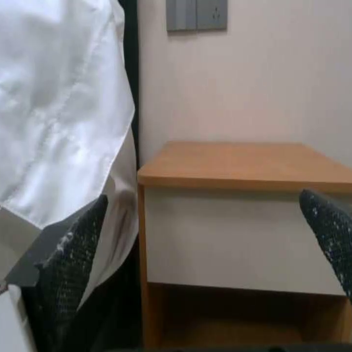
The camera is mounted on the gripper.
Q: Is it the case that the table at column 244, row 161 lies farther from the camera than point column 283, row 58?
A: No.
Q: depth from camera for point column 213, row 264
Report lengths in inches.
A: 17.8in.
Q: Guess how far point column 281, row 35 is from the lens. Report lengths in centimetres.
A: 64.8cm.
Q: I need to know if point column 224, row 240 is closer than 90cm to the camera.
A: Yes.
